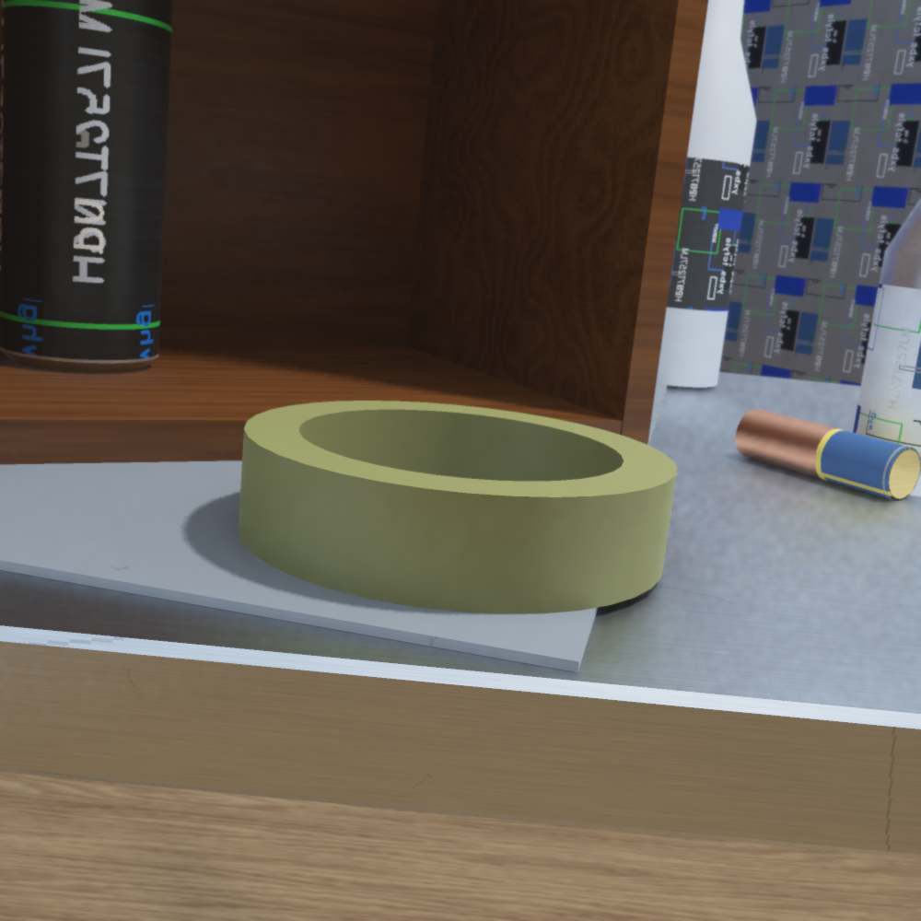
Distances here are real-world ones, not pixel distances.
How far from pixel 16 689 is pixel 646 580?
127 millimetres

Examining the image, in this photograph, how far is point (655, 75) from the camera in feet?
1.21

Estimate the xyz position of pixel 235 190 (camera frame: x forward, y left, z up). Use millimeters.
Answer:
(481, 97, 116)

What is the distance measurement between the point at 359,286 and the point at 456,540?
0.32m

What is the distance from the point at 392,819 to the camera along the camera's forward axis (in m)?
1.50

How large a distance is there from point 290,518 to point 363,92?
32.0 cm

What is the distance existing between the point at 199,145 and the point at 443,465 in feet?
0.78

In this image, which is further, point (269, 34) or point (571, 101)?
point (269, 34)

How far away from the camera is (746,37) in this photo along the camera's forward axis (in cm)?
420.3

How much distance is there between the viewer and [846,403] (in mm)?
598

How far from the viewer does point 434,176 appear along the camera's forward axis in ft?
1.67

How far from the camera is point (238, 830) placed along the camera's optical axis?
4.729ft

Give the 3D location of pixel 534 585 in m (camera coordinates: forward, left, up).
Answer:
(0.221, -0.015, -0.025)

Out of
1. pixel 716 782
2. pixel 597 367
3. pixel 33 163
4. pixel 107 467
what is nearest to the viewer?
pixel 716 782

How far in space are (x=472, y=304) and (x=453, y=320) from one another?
1.8cm

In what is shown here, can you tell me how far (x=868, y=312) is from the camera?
153.06 inches

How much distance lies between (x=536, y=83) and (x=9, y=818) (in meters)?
1.30

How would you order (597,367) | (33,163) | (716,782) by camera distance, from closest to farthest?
1. (716,782)
2. (33,163)
3. (597,367)

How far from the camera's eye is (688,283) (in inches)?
22.54

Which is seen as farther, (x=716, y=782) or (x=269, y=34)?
(x=269, y=34)

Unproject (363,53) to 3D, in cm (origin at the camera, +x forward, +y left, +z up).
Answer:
(49.3, 4.3, 17.9)

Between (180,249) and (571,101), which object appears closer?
(571,101)

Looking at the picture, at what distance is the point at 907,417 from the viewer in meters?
0.38
